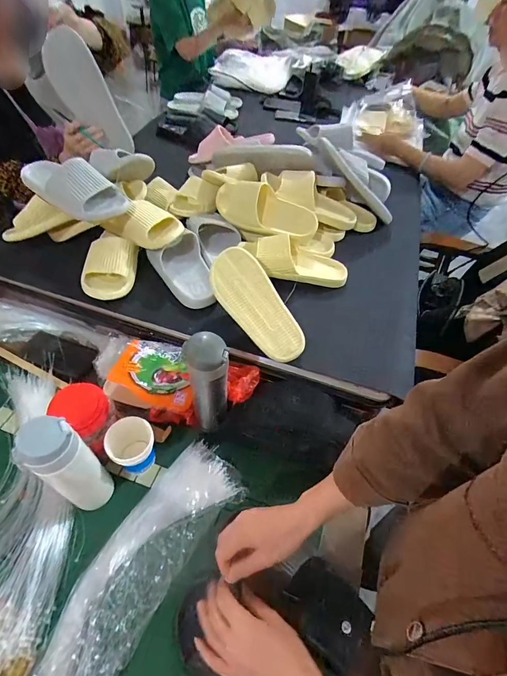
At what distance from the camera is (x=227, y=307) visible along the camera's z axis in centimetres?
66.4

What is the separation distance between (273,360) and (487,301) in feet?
2.351

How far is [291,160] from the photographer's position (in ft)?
2.886

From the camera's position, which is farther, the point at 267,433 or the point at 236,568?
the point at 267,433

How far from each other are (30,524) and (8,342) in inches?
16.06

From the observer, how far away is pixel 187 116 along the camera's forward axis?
4.065 ft

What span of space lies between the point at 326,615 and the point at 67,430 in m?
0.441

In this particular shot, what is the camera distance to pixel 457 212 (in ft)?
4.590

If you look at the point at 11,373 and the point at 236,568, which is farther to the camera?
the point at 11,373

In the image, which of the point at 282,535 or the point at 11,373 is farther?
the point at 11,373

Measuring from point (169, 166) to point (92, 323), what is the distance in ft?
2.443

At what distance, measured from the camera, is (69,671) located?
0.423 m

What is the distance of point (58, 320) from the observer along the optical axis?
2.542 feet

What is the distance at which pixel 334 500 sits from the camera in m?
0.410

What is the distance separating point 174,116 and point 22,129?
0.515 metres

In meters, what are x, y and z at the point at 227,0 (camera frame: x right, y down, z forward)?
(-0.114, -1.503, 1.525)

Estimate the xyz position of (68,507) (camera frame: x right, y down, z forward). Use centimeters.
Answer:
(-29.8, 27.4, 55.3)

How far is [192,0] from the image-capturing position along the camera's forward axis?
1.494 m

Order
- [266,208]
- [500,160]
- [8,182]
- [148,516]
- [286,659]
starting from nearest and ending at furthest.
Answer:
[286,659], [148,516], [266,208], [8,182], [500,160]

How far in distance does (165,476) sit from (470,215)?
1.423 metres

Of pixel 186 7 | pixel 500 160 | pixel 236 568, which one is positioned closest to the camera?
pixel 236 568

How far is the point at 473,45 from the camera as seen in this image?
143.2cm

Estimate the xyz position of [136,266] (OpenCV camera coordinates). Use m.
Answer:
(-0.259, -0.159, 0.756)
